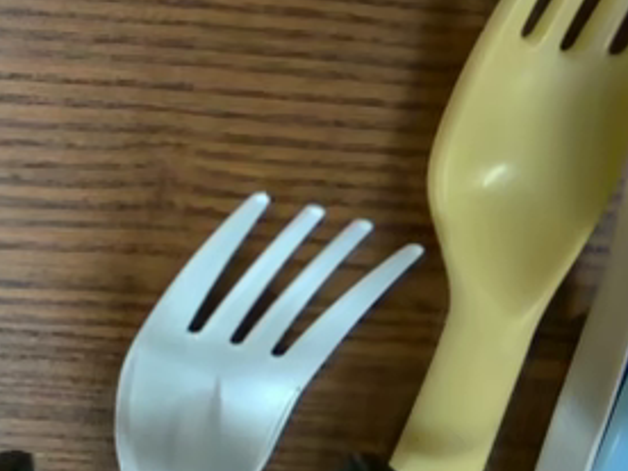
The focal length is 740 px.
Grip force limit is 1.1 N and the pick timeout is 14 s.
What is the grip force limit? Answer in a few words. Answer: 1.1 N
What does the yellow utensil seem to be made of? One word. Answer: Plastic
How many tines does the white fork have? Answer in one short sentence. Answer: The white fork has four tines.
How far from the camera would you say the white fork at (228, 383) is? Answer: 10.9 cm.
how far away is the white fork at (228, 383) from the spot at pixel (192, 119) Answer: 3.9 cm.
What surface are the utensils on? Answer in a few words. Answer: A brown wood-grain surface
